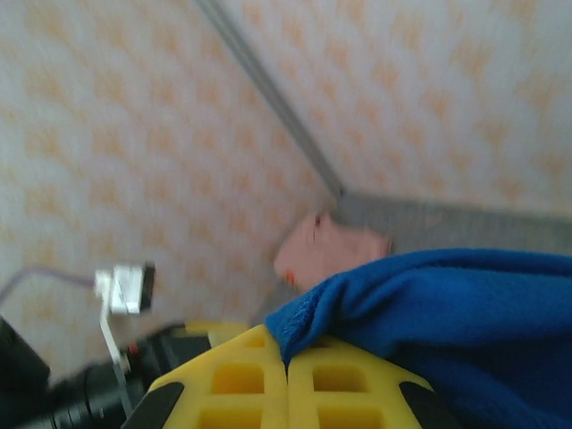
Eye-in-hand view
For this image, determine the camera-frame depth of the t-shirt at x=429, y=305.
Close to 7.4 centimeters.
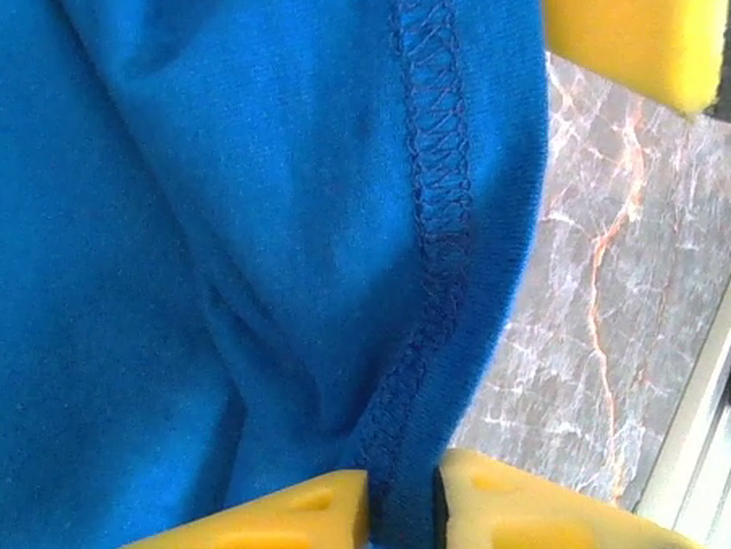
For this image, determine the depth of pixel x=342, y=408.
Close to 10.1 centimeters.
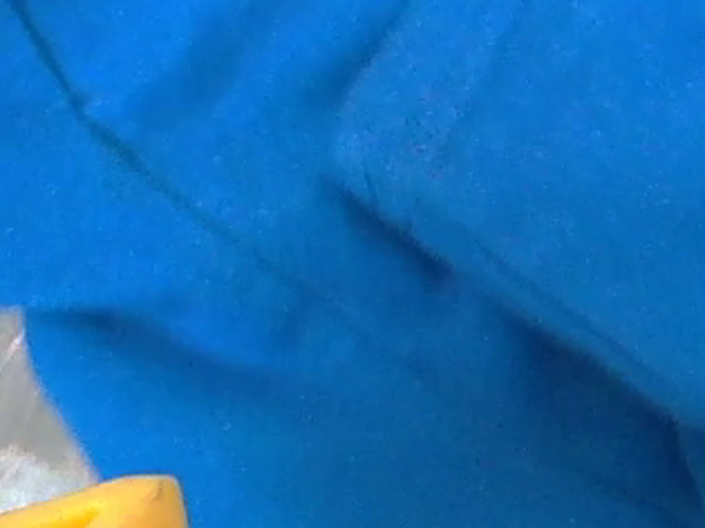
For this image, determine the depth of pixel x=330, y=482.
Close to 14.8 centimeters.
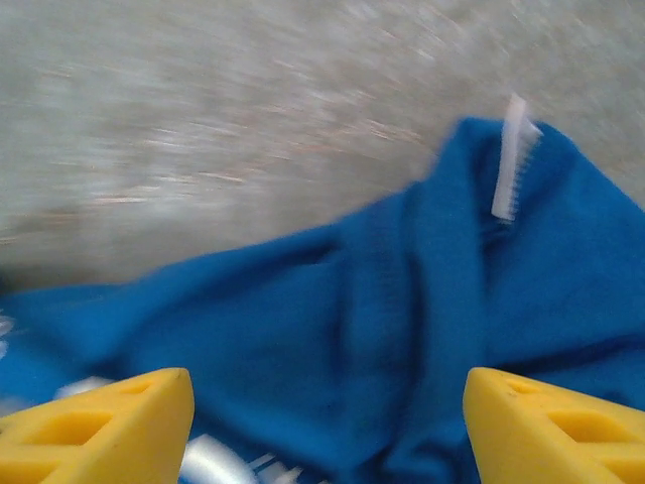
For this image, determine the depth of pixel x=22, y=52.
Close to 17.0 centimeters.
